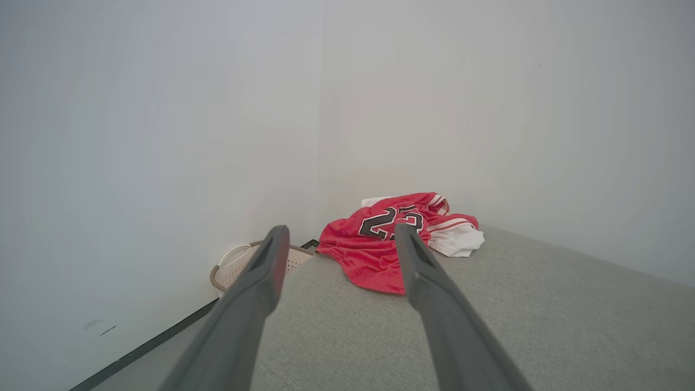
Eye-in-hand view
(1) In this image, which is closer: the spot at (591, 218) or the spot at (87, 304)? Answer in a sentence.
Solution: Of the two, the spot at (591, 218) and the spot at (87, 304), the one nearest the camera is the spot at (87, 304).
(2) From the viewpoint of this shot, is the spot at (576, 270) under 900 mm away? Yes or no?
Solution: Yes
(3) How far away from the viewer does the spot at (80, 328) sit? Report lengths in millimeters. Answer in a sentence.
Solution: From the viewpoint of this photo, the spot at (80, 328) is 455 mm away.
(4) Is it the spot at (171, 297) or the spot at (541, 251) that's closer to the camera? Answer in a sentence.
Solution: Of the spot at (171, 297) and the spot at (541, 251), the camera is closer to the spot at (541, 251).
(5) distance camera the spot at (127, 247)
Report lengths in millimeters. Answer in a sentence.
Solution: The spot at (127, 247) sits 503 mm from the camera.
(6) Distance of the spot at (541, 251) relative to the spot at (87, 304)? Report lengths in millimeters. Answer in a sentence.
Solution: Taking depth into account, the spot at (87, 304) and the spot at (541, 251) are 804 mm apart.
